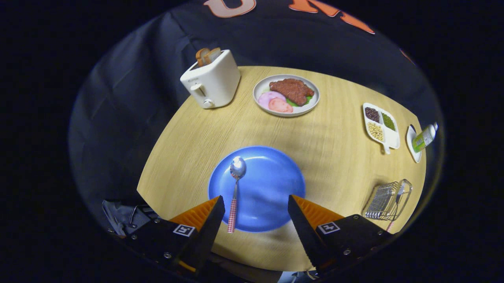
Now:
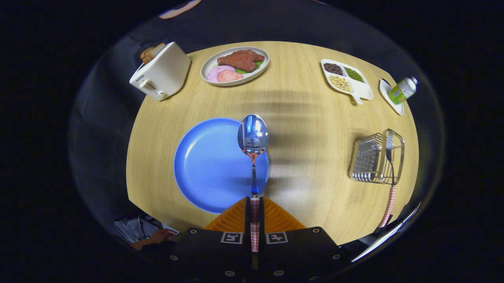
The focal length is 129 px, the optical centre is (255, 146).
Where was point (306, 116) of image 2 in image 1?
[341, 160]
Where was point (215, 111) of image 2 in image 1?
[262, 137]
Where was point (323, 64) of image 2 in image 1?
[365, 109]
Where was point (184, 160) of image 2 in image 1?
[222, 176]
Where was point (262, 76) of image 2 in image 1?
[310, 112]
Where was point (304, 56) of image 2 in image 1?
[348, 96]
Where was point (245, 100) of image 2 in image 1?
[292, 134]
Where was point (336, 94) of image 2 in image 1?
[370, 142]
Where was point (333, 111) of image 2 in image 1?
[363, 157]
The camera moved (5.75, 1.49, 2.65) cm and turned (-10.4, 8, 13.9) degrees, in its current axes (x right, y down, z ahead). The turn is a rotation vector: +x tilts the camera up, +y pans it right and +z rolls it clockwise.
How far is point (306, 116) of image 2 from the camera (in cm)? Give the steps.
Same point in image 1: (341, 160)
Lens distortion: too large to triangulate
Depth: about 26.4 cm
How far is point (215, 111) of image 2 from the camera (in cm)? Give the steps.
Same point in image 1: (262, 137)
Lens distortion: too large to triangulate
Depth: about 30.2 cm
